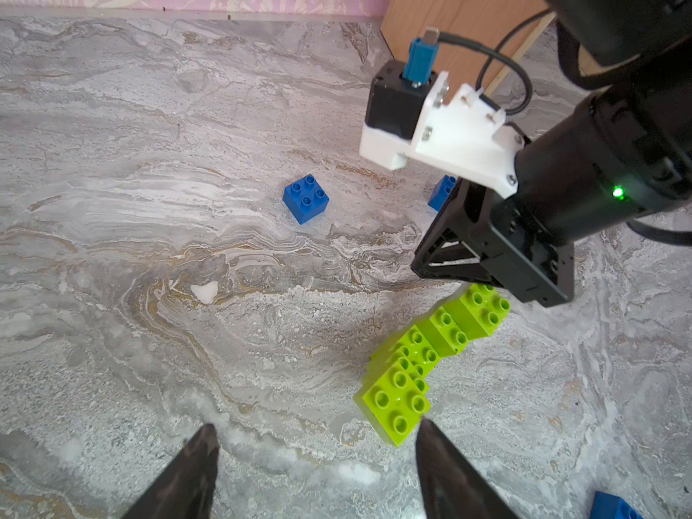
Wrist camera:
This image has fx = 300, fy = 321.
If I tell someone to run a cable straight from the camera to one object, which needs more cable, the green lego near [392, 400] or the small blue brick near [305, 198]?

The small blue brick.

Suppose the image is rotated 180 degrees. Which of the green lego near [392, 400] or the small blue brick near [305, 198] would end up nearer the top edge?

The green lego.

In a nearest-first ordering of the small blue brick near [305, 198] and the green lego near [392, 400] by distance from the camera, would placing the green lego near [392, 400] first be correct or wrong?

Correct.

